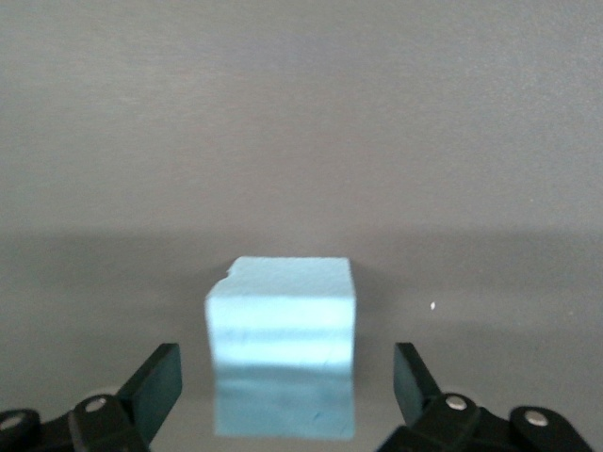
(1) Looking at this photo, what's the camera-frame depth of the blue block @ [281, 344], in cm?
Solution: 15.3 cm
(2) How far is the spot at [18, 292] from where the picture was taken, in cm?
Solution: 19.9 cm
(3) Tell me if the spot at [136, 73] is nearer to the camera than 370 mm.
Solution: Yes
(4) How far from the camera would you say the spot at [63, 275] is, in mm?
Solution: 197 mm
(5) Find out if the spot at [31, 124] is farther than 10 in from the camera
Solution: No
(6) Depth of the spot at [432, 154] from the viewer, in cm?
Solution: 18.1 cm
